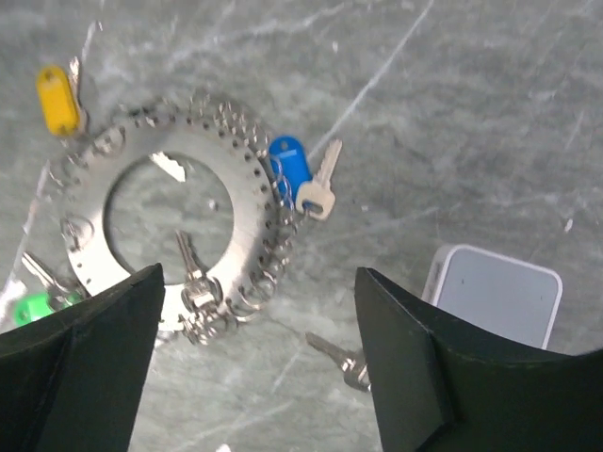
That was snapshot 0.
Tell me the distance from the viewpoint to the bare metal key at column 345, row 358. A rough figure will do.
approx. 26 centimetres
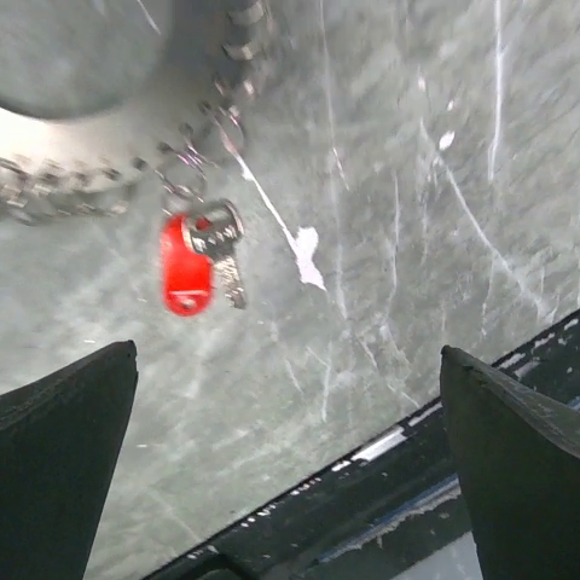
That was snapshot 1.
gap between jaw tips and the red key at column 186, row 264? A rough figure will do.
approx. 10 centimetres
